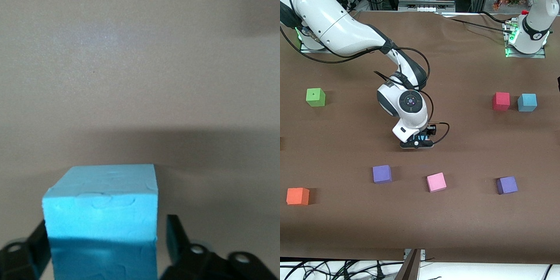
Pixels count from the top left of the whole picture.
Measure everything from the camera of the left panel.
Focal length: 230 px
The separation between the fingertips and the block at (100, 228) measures 4.3 centimetres.
